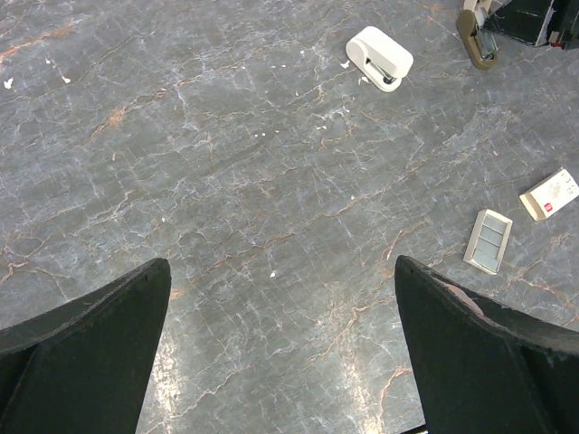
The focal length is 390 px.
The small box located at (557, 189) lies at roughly 393 mm from the camera.
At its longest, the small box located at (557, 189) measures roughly 56 mm.
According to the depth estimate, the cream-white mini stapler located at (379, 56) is 373 mm from the camera.
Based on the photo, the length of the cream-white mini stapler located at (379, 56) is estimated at 62 mm.
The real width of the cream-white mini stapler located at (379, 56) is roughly 41 mm.
